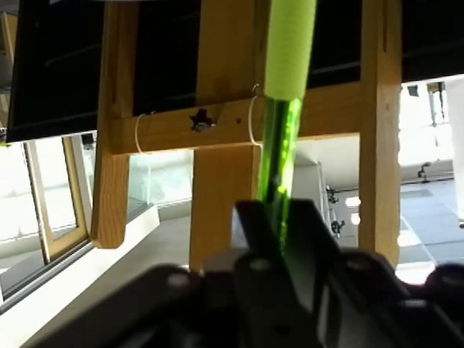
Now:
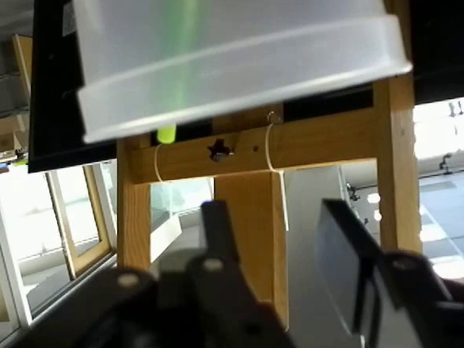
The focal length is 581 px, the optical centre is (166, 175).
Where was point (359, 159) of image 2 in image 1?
[342, 134]
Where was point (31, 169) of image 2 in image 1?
[10, 140]
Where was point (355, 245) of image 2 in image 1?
on the gripper
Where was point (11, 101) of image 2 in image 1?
out of view
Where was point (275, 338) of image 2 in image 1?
on the gripper
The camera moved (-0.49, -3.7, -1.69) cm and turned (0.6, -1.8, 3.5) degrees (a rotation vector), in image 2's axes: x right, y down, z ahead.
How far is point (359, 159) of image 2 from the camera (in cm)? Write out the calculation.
In image 1: (342, 134)
Lens distortion: small
Corrected for the turn = (342, 134) rotated by (-0.6, 1.8, -3.5) degrees = (359, 128)
Shift in y = 128 − 159 = -31 px
Pixels from centre = 128 − 175 = -47 px
Depth = (focal length × move down − pixels from centre × move ahead) ÷ shift = (581 × (-3.7) − (-47) × (-1.69)) ÷ (-31) = (-2149.7 − 79.43) ÷ (-31) = -2229.13 ÷ (-31) = 71.9 cm
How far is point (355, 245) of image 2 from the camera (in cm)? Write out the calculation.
In image 1: it moves with the camera, so can't triangulate
Depth by eye ≈ 14.0 cm
